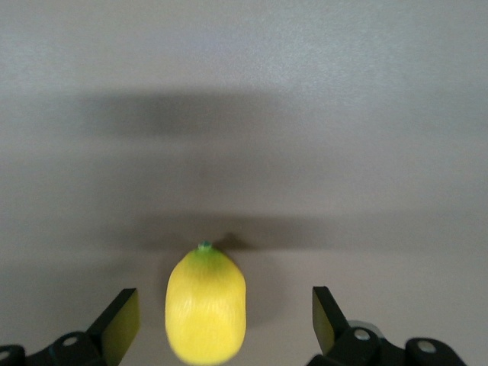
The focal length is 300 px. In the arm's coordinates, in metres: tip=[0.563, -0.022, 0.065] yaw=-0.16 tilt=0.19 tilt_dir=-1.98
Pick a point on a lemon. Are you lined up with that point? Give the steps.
Lemon: pixel (206, 293)
Where the gripper would land: (235, 234)
Error right in the picture ≈ -0.017 m
Error up in the picture ≈ -0.022 m
Picture right, in the arm's axes = (cos(yaw), sin(yaw)) = (cos(-0.16), sin(-0.16)) = (0.987, -0.159)
Picture up, in the arm's axes = (-sin(yaw), cos(yaw)) = (0.159, 0.987)
Move = error right × picture right + error up × picture up = -0.017 × (0.987, -0.159) + (-0.022) × (0.159, 0.987) = (-0.020, -0.019) m
Target = tip + move = (0.563, -0.022) + (-0.020, -0.019) = (0.543, -0.041) m
Length of the move = √((-0.020)² + (-0.019)²) = 0.028 m
Lined up (within 0.02 m)? 0.028 ≥ 0.02, so no
